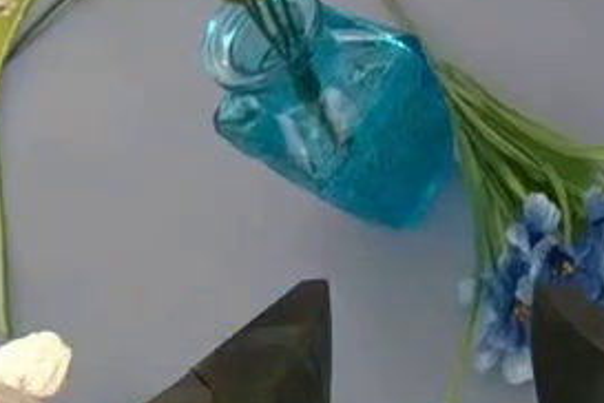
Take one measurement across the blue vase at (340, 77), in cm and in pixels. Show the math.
Actual size ≈ 6.6 cm
Opposite edges: (285, 176), (371, 23)
Apparent size = sqrt((371 - 285)^2 + (176 - 23)^2) = 176 px
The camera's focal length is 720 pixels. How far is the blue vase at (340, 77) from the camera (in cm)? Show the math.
Depth = focal length * actual size / apparent size = 720 * 6.6 / 176 = 27.0 cm
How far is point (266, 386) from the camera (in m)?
0.071
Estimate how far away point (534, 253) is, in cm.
25.8
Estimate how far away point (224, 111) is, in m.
0.276
